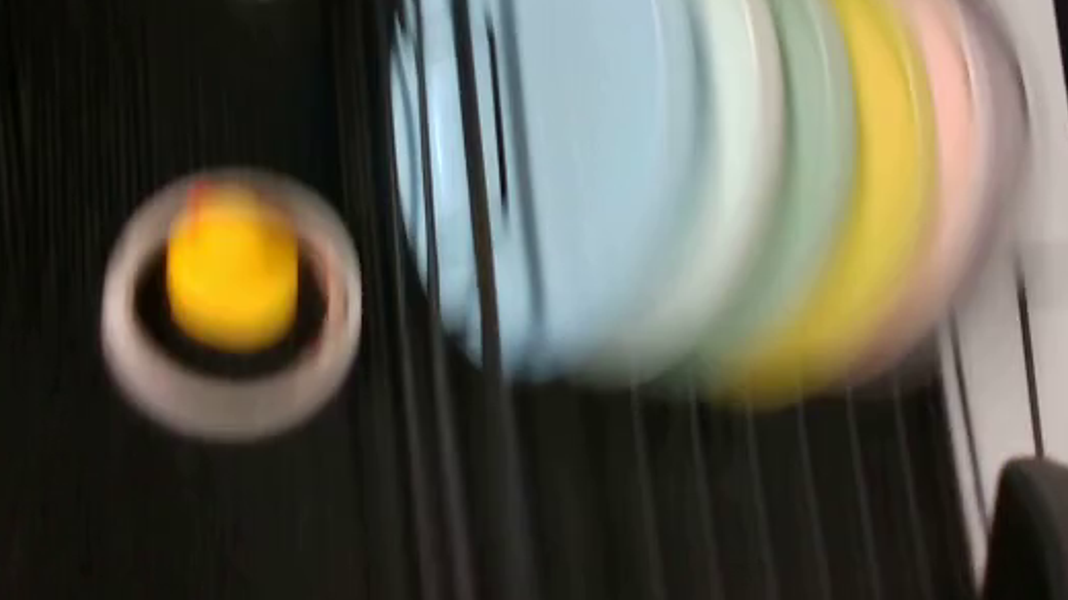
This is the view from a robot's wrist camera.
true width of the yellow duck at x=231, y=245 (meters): 0.048
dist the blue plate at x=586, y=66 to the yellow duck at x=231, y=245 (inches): 6.1
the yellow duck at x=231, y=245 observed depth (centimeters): 47.8
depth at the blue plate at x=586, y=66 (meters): 0.441
